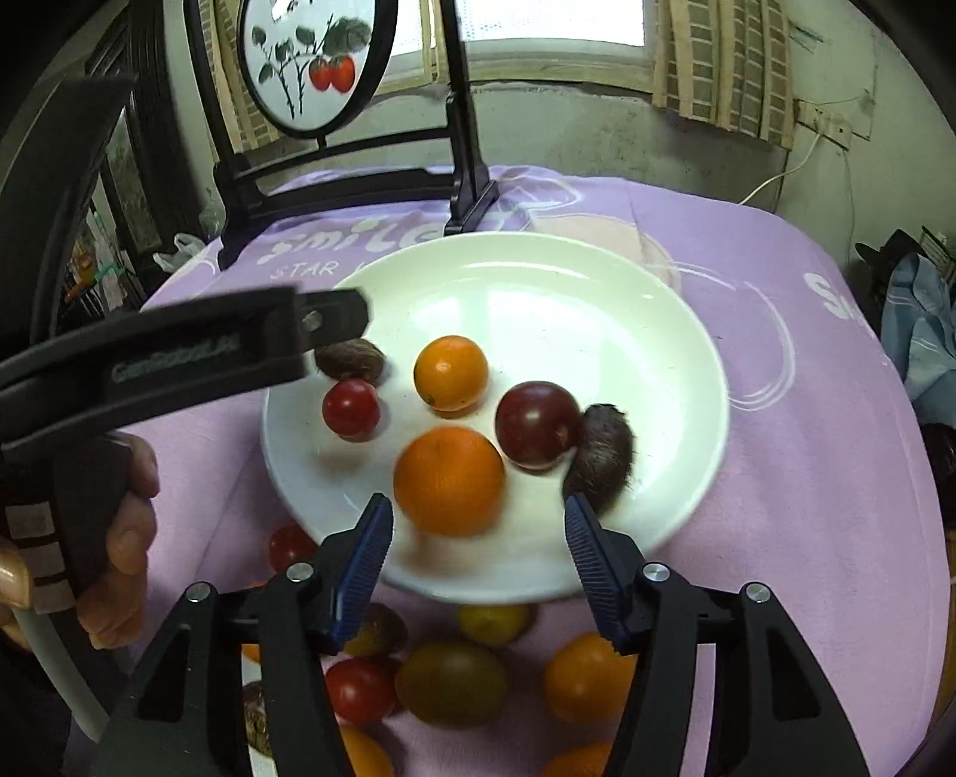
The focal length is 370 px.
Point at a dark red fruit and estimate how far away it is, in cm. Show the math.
Position in the image: (536, 425)
Opposite edges: (532, 472), (541, 381)
Span in the image = sqrt((541 - 532)^2 + (472 - 381)^2) = 91 px
Actual span ≈ 3.9 cm
Depth = focal length * actual span / span in the image = 370 * 3.9 / 91 = 15.9 cm
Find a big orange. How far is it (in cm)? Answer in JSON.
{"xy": [449, 482], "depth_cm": 13.2}
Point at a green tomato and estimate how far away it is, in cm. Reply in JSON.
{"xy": [452, 682], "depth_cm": 9.7}
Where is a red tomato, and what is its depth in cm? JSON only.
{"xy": [359, 691], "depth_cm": 10.0}
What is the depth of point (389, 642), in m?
0.124
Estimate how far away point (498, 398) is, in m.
0.201
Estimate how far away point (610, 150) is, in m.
0.722
